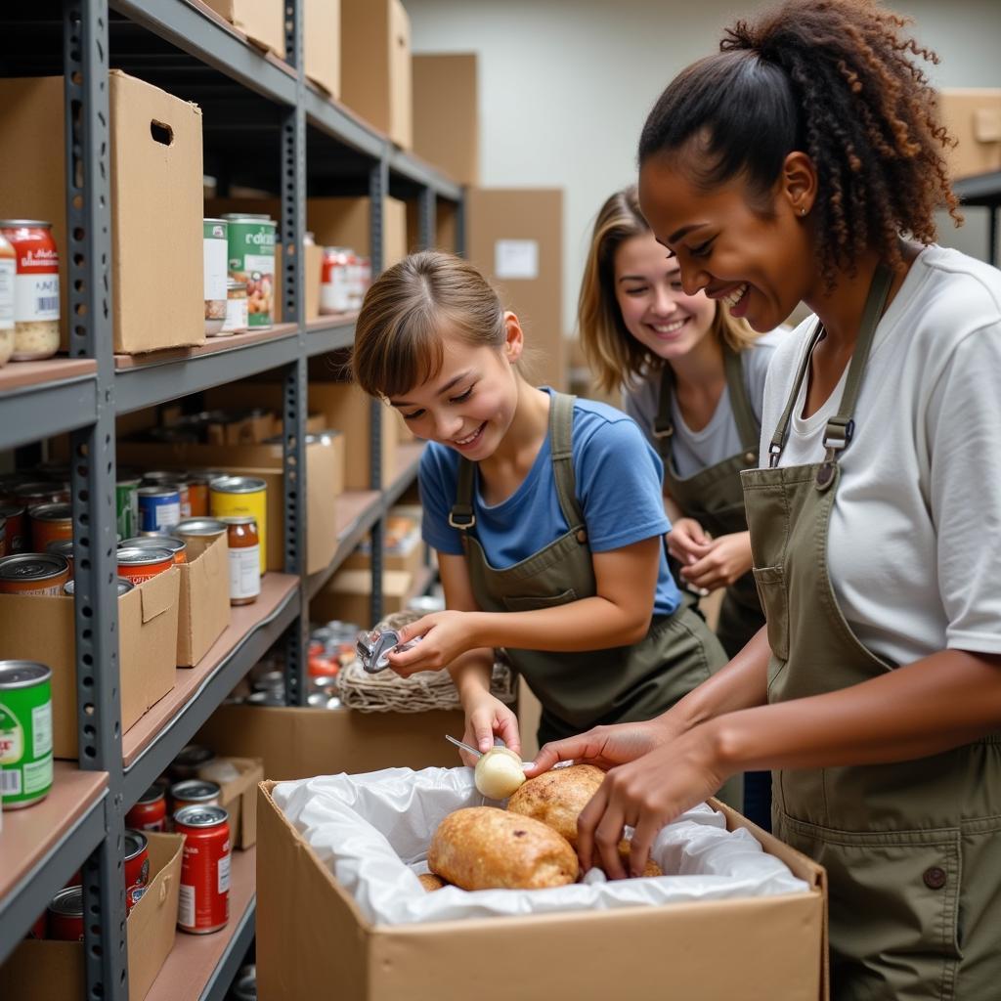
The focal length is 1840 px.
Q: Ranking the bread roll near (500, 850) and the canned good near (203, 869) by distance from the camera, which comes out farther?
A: the canned good
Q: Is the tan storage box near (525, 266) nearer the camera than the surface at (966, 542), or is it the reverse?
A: the surface at (966, 542)
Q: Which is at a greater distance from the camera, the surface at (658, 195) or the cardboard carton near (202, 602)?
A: the cardboard carton near (202, 602)
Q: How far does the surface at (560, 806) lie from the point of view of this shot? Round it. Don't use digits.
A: five feet
